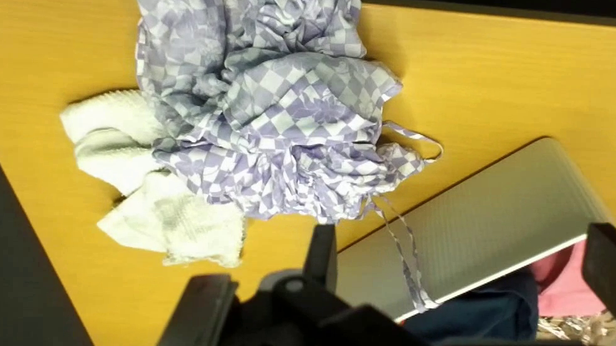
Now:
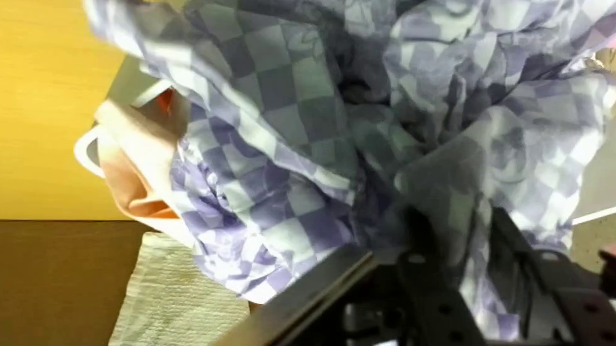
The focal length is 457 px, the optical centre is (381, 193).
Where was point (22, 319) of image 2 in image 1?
out of view
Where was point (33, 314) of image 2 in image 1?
out of view
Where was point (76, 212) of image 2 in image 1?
out of view
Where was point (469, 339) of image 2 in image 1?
on the gripper
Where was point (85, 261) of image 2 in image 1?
out of view
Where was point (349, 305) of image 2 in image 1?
on the gripper
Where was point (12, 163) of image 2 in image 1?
out of view
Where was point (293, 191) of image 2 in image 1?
out of view
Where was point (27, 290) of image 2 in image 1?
out of view
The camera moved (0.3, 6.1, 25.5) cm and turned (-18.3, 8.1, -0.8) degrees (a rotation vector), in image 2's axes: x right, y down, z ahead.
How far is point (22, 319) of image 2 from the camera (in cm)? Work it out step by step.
In image 1: out of view, so can't triangulate
Estimated depth ≈ 56.2 cm
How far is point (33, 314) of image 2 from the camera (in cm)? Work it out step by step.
In image 1: out of view, so can't triangulate
Estimated depth ≈ 56.7 cm
